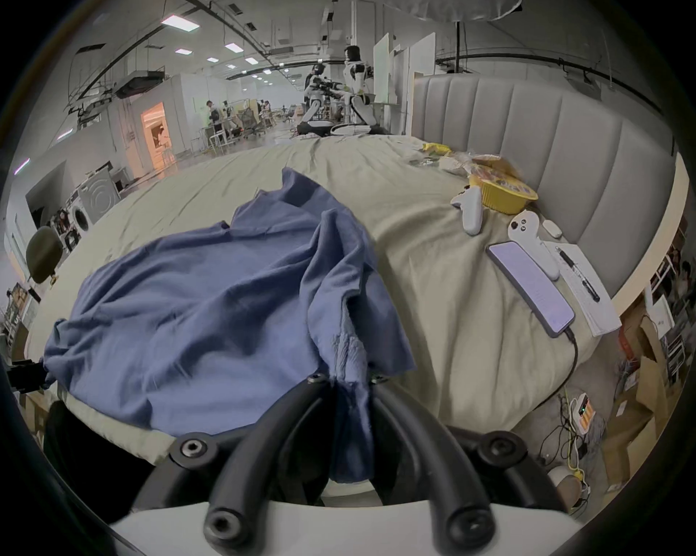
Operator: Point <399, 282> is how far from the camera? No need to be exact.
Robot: 8 in
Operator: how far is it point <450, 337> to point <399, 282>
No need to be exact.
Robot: 3 in
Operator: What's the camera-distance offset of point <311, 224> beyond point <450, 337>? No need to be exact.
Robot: 3 in
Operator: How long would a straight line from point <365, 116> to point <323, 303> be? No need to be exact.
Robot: 119 in
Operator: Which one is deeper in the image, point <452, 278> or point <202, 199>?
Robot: point <202, 199>
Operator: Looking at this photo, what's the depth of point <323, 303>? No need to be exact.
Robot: 6 in
